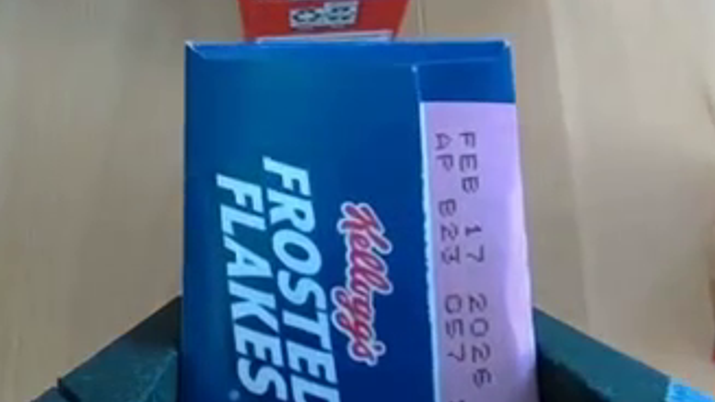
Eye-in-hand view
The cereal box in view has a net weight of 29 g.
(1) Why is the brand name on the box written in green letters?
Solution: It's written in red, not green.
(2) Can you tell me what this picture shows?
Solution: A small blue box of cereal is seen up close between dark gripper fingers over a light wooden-looking surface, with part of a red box behind it.
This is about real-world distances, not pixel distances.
(3) Next, the distance between the spot at pixel <66, 112> and the spot at pixel <434, 195>.
Solution: 16.2 cm.
(4) How far is the blue cereal box at <350, 313> away from the spot at pixel <204, 370>?
Solution: 1.8 cm.
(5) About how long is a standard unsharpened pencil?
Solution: A standard unsharpened pencil is about 19 centimeters long.
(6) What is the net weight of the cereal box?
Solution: 29 g
(7) Camera distance of the spot at pixel <291, 71>?
Solution: 8.9 cm.
